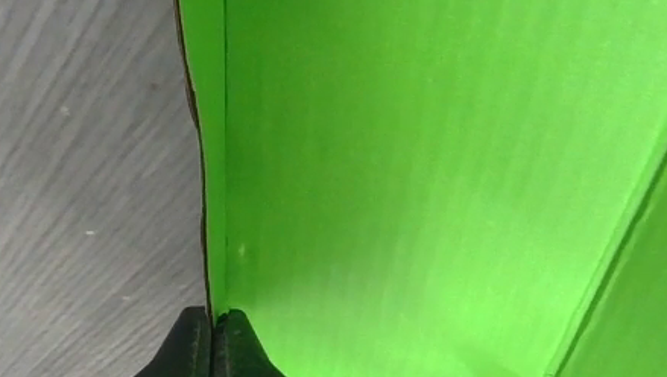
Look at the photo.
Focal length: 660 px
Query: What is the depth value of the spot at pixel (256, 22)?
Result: 11.5 centimetres.
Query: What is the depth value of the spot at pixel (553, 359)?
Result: 14.6 centimetres.
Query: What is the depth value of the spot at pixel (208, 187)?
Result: 13.0 centimetres.
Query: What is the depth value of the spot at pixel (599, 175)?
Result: 12.2 centimetres.
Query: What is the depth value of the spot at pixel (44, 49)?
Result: 12.5 centimetres.
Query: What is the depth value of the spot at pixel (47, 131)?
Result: 13.6 centimetres.
